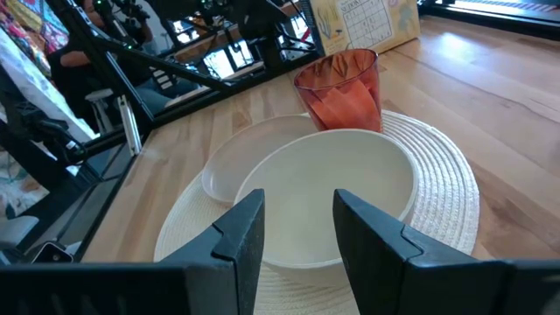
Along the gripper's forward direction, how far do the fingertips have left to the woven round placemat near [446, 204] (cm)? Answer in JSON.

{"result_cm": 12.8}

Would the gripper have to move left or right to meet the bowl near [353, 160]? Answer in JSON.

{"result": "right"}

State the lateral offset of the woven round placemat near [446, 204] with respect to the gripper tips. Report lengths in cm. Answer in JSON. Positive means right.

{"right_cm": 14.1}

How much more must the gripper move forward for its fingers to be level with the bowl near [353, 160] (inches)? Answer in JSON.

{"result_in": 6.5}

